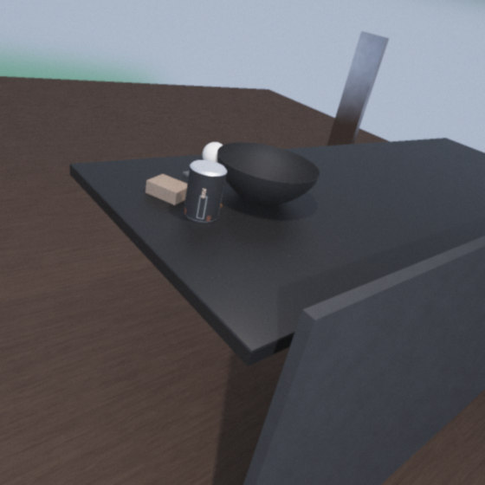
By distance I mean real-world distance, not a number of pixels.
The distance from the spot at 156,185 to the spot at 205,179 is 15.0 cm.
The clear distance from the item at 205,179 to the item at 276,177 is 3.8 cm.
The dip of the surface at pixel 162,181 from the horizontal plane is 1°.
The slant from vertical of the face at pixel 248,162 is 38°.
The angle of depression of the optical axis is 29°.
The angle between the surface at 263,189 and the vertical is 25°.
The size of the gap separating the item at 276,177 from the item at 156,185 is 7.5 cm.
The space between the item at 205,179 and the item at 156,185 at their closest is 2.5 cm.
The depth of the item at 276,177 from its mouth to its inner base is 9.3 cm.
